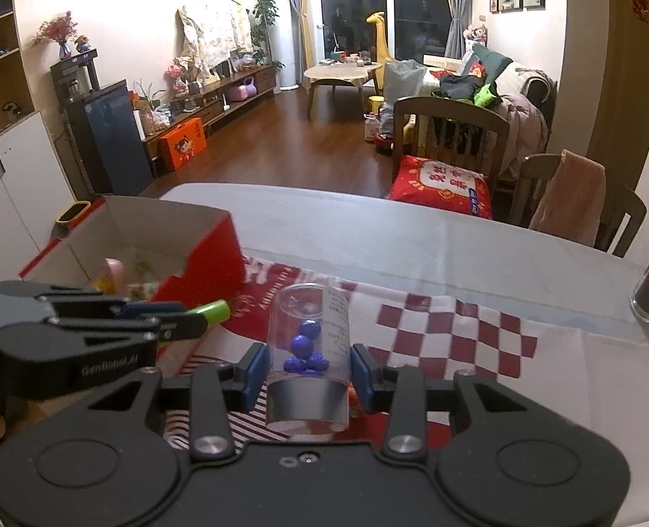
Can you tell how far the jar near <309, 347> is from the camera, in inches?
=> 4.8 inches
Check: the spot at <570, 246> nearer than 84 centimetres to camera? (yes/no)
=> yes
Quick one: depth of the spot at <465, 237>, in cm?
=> 50.1 centimetres
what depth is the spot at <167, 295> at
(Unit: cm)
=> 30.4 centimetres
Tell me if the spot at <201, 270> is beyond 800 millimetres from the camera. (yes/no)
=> no
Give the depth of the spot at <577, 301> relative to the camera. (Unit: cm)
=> 38.7 centimetres
